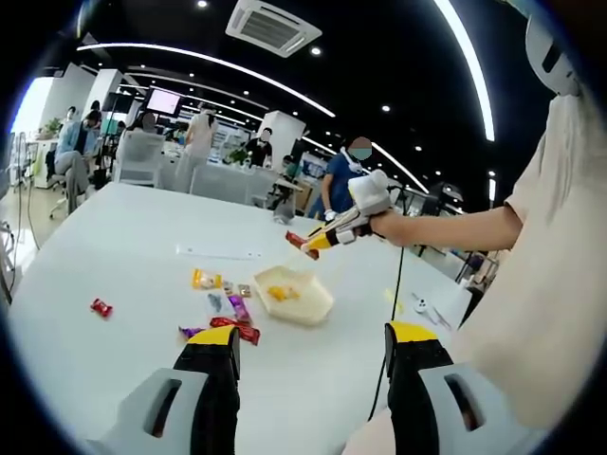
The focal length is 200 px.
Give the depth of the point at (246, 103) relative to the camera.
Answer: ~4888 mm
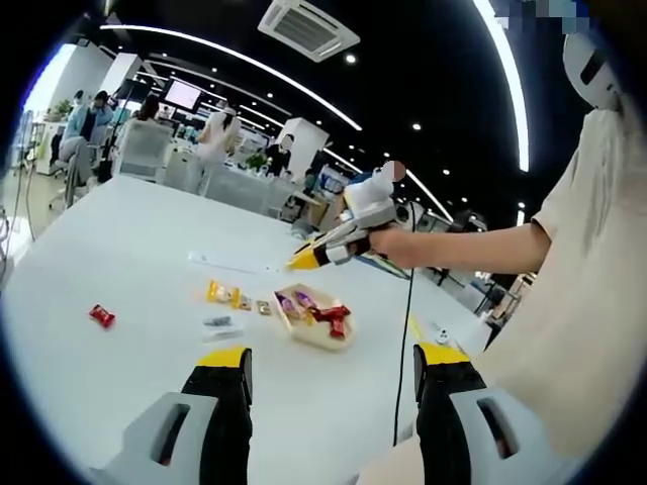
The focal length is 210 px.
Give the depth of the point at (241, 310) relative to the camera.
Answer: ~399 mm
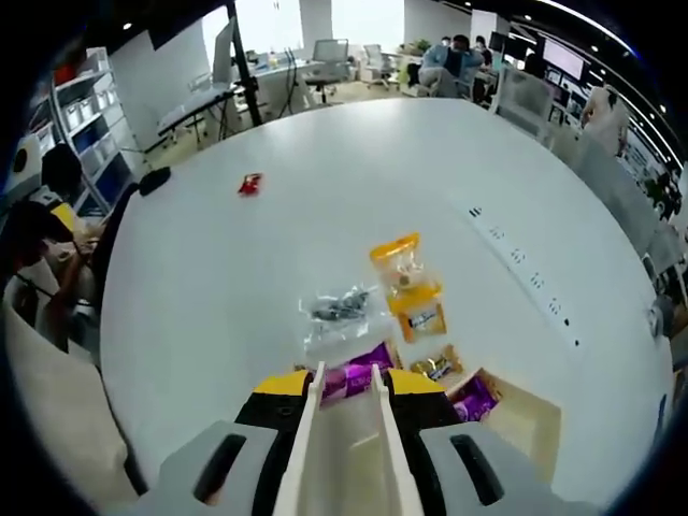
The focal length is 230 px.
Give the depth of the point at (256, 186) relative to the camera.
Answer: ~304 mm
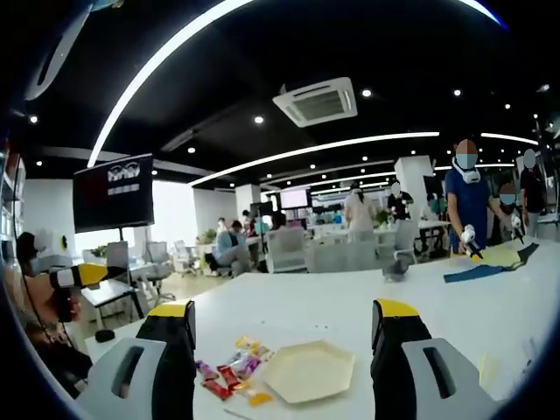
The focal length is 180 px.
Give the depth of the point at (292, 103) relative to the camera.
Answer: ~1997 mm
